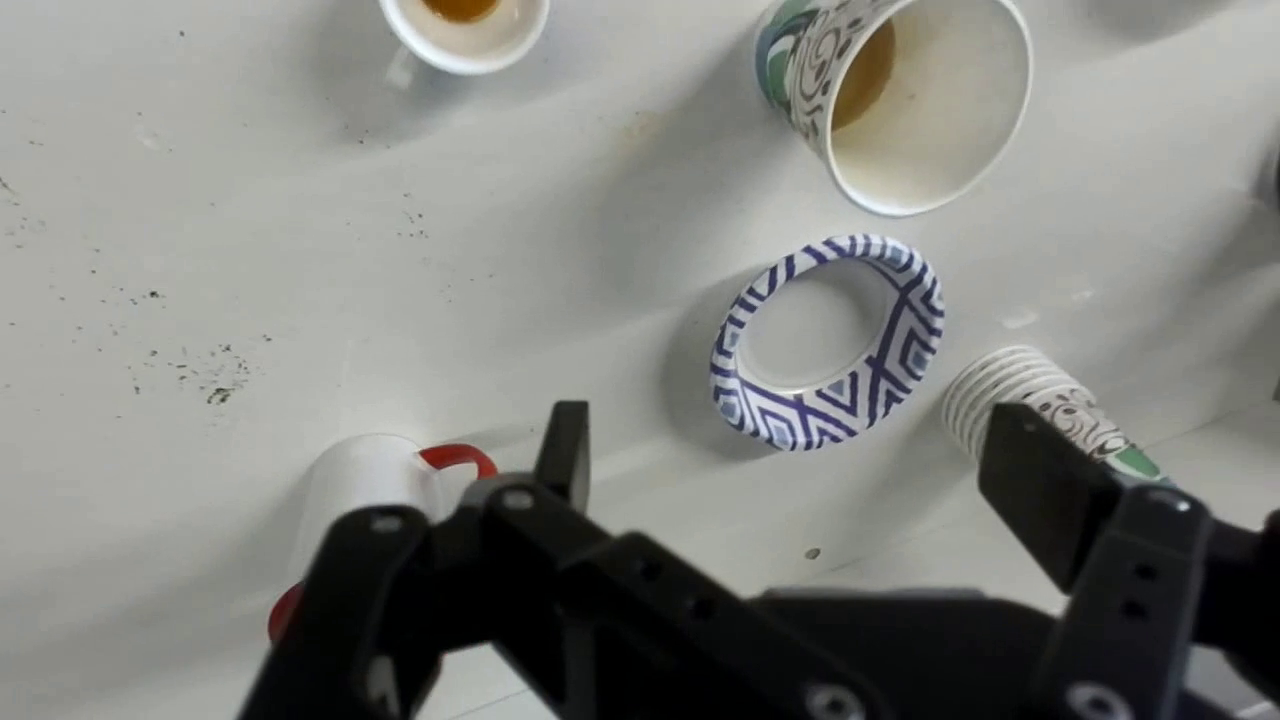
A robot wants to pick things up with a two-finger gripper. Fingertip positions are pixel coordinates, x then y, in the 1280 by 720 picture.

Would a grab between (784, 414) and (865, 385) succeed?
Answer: No

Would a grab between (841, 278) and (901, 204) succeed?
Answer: Yes

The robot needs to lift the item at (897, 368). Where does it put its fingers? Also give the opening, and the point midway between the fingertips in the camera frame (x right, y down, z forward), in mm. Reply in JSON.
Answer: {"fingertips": [[862, 286], [921, 238]], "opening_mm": 45, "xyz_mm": [151, -62, 450]}

